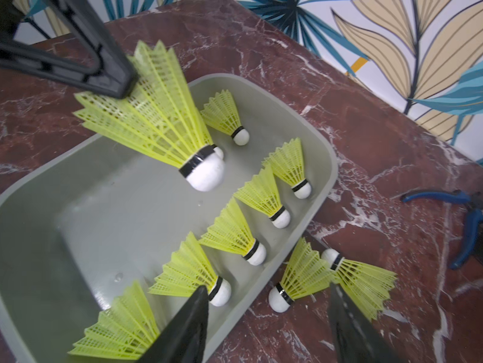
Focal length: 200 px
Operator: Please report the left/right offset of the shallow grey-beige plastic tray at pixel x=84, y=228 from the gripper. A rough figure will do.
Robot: left by 233 millimetres
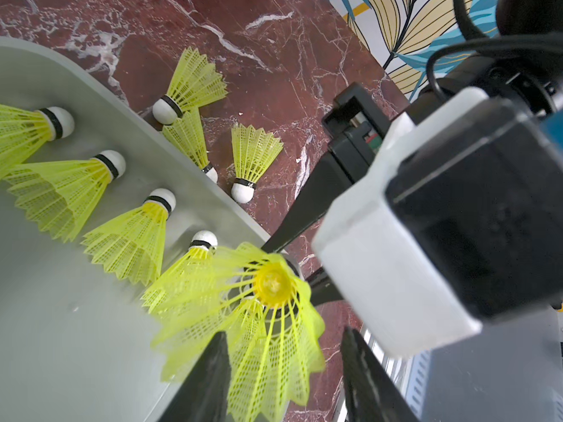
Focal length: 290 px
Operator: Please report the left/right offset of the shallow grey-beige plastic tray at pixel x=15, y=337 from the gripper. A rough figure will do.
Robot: left by 198 millimetres
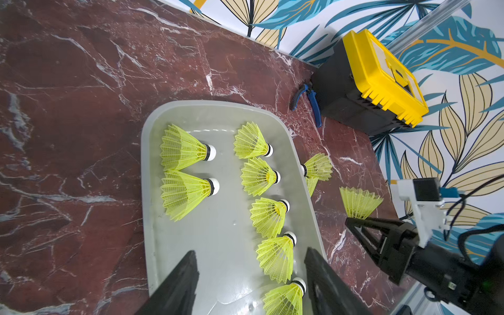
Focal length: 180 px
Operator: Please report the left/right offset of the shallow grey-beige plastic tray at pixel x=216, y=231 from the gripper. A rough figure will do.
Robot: left by 56 millimetres
